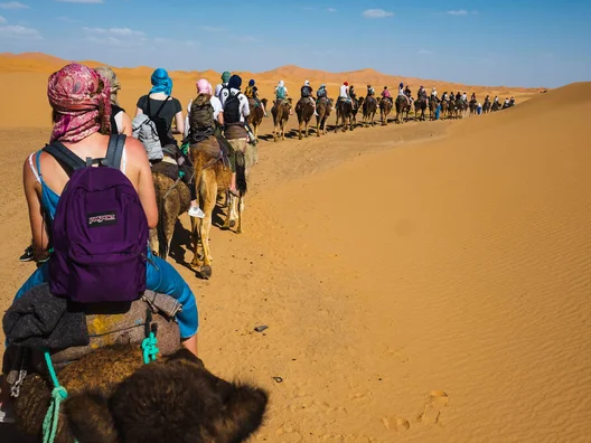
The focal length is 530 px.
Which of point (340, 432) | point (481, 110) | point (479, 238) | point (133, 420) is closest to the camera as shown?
point (133, 420)

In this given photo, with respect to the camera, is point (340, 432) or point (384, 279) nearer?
point (340, 432)

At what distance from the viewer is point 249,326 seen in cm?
641

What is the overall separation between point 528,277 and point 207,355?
5.04 meters

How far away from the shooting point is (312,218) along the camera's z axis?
35.8 ft

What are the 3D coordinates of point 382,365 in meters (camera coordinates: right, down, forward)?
(0.95, 1.58, 5.80)

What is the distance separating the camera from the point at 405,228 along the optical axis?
10441mm

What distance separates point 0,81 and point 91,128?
3861cm

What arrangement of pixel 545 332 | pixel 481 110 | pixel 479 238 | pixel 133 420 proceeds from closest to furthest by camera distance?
pixel 133 420 < pixel 545 332 < pixel 479 238 < pixel 481 110

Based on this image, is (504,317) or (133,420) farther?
(504,317)

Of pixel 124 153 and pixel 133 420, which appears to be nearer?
pixel 133 420

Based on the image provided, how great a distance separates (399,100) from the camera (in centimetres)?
3226

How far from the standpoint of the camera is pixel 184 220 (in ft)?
33.5

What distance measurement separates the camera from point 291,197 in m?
12.4

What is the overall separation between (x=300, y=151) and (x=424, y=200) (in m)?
6.94

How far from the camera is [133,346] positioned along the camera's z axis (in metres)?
2.34

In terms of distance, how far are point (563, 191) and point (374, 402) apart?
333 inches

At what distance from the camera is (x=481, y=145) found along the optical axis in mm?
16969

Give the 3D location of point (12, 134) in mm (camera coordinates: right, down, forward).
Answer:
(-10788, -3311, 19979)

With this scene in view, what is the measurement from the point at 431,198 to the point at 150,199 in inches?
407

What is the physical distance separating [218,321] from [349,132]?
18913mm

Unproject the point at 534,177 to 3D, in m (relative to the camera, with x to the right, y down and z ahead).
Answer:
(5.76, -1.07, 12.73)

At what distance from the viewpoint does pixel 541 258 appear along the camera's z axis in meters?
8.52
